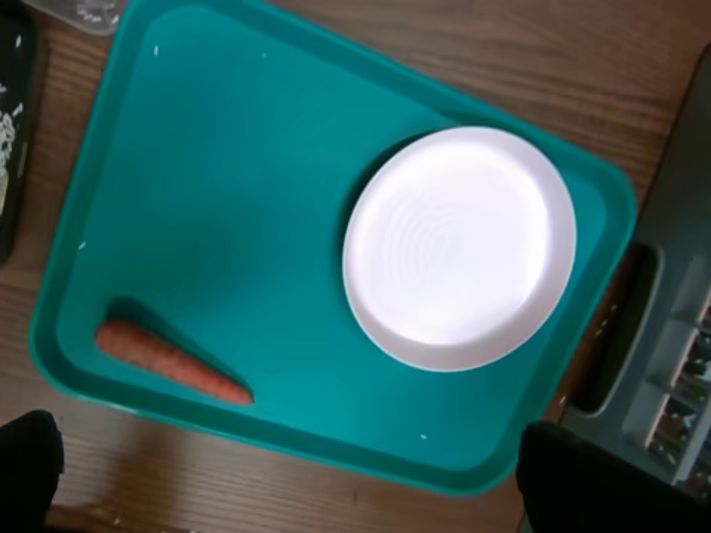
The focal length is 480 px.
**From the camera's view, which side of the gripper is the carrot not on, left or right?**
right

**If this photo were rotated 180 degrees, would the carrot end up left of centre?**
no

